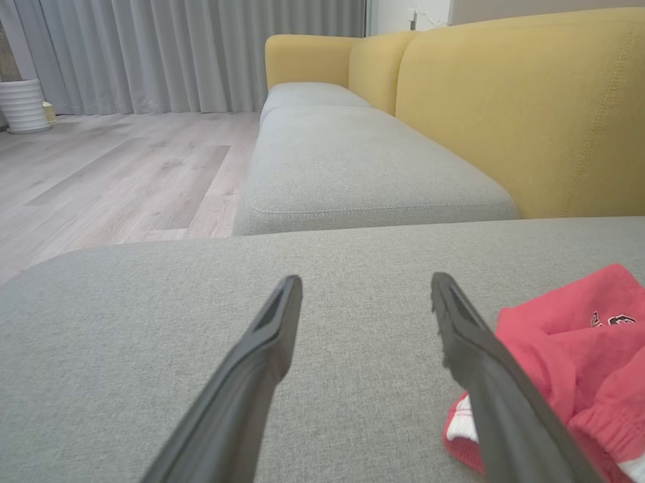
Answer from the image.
the point at (475, 335) depth	7.5 cm
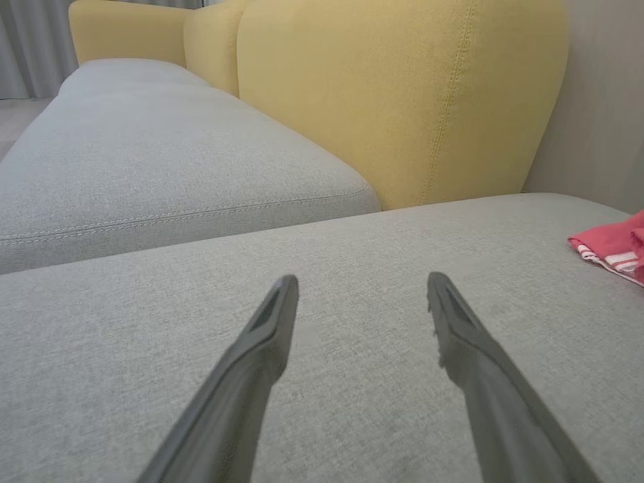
the point at (622, 231) depth	27.4 cm
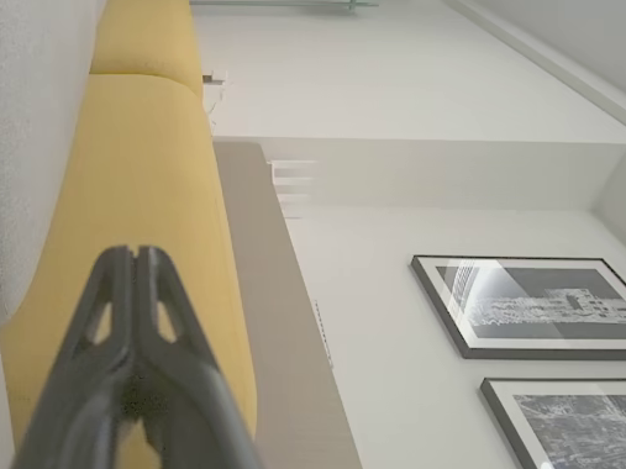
the point at (331, 96) depth	248.3 cm
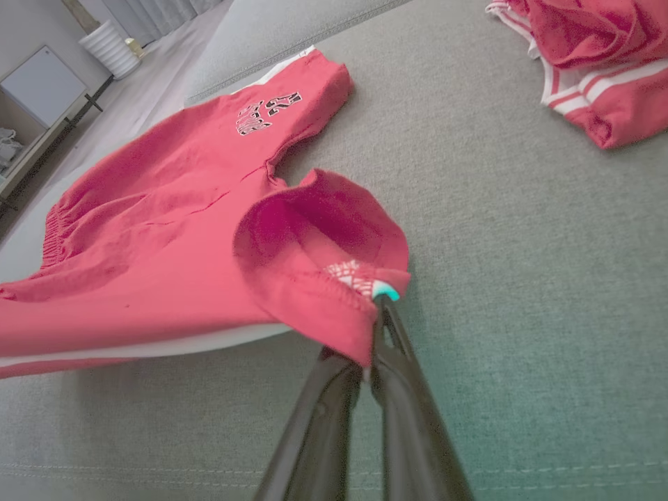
the point at (216, 78) depth	66.4 cm
